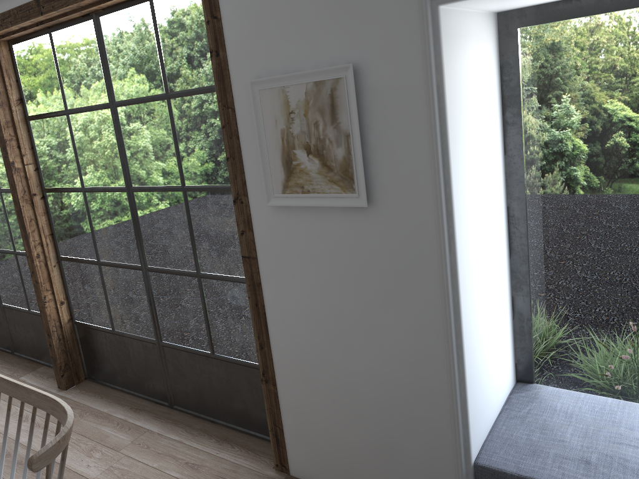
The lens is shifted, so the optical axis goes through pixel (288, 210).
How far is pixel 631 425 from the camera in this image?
194 centimetres

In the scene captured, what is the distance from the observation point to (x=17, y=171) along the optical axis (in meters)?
3.24

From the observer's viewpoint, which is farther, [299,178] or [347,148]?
[299,178]

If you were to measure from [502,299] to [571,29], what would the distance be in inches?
39.9

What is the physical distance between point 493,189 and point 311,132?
2.36 feet

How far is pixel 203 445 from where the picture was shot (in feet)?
8.99

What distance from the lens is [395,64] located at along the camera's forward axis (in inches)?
66.7

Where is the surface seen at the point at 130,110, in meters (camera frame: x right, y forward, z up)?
(-0.77, 2.70, 0.49)

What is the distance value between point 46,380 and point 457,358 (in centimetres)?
293

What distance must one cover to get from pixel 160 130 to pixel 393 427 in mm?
1648

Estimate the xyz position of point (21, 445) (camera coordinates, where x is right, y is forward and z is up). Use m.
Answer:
(-1.43, 2.96, -1.26)

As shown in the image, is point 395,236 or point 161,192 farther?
point 161,192

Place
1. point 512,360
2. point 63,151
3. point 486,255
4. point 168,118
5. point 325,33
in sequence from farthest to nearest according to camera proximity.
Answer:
point 63,151
point 168,118
point 512,360
point 486,255
point 325,33

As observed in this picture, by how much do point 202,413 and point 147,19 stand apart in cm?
202

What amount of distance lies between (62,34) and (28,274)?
1694 mm

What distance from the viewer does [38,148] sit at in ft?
10.7

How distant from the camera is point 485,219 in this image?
6.46 feet

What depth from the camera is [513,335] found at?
230cm

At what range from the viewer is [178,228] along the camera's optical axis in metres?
2.70

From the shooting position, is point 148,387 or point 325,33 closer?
point 325,33

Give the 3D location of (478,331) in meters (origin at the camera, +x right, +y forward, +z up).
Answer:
(0.67, 1.93, -0.42)

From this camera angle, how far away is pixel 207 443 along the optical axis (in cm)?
275

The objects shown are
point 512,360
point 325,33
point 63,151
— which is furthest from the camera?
point 63,151
